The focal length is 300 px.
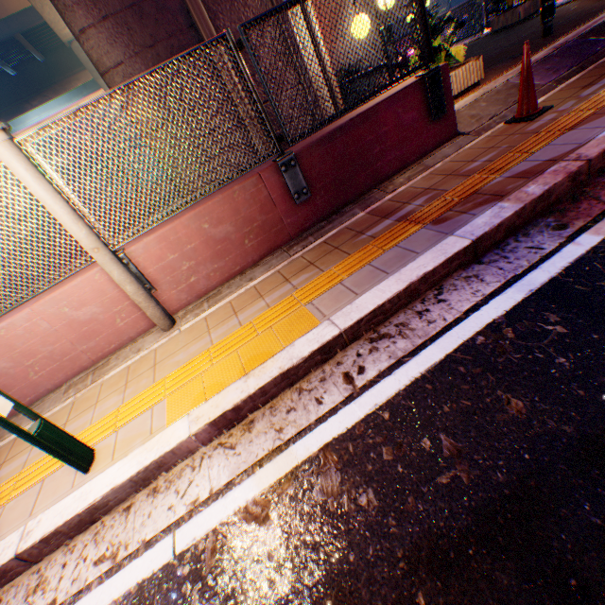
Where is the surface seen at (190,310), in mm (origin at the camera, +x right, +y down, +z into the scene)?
(-1437, 103, 3881)

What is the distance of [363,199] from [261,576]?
406 cm

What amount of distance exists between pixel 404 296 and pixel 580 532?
166 centimetres

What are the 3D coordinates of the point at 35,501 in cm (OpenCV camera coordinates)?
(-213, 158, 241)

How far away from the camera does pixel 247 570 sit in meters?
1.60

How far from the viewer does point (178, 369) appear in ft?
9.79

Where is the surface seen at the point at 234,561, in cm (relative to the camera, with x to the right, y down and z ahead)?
(-37, 142, 166)

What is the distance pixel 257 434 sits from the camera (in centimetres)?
223

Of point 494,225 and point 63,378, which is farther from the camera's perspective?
point 63,378

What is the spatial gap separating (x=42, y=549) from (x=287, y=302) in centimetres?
260

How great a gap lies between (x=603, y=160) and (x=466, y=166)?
1.26 meters

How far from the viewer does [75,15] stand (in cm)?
369

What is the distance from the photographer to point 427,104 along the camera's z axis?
13.8 feet

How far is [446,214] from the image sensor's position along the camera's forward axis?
3.08 m

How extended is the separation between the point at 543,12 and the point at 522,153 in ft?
19.6

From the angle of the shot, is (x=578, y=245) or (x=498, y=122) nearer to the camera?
(x=578, y=245)

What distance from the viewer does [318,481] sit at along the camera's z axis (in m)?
1.80

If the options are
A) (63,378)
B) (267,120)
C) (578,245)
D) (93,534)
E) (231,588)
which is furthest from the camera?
(63,378)

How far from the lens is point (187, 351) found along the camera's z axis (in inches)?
126

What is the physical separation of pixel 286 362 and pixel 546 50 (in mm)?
7430

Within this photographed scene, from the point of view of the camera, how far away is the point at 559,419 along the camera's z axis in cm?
152

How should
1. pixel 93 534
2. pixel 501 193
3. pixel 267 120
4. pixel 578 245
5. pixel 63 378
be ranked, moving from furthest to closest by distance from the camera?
pixel 63 378, pixel 267 120, pixel 501 193, pixel 578 245, pixel 93 534

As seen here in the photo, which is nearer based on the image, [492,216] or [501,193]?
[492,216]
